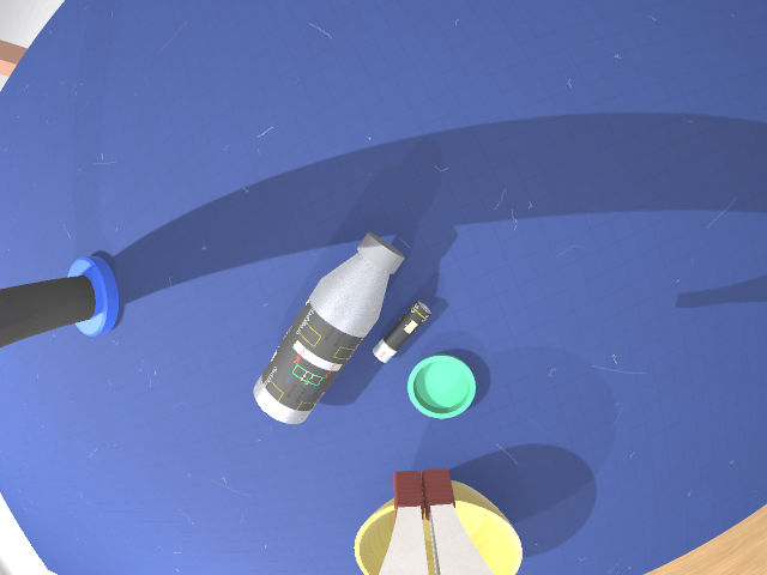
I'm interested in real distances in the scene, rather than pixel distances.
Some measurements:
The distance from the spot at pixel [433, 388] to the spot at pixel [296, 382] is 10.2cm.
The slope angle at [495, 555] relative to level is 66°.
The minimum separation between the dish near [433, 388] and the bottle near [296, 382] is 4.3cm.
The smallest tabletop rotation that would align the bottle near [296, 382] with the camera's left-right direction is 55°.
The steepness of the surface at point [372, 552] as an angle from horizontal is 71°.
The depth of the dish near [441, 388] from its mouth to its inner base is 0.8cm.
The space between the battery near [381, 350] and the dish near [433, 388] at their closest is 1.7cm.
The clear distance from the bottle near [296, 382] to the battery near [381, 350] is 1.2cm.
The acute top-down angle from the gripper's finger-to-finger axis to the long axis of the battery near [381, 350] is 47°.
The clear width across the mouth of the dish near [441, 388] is 4.2cm.
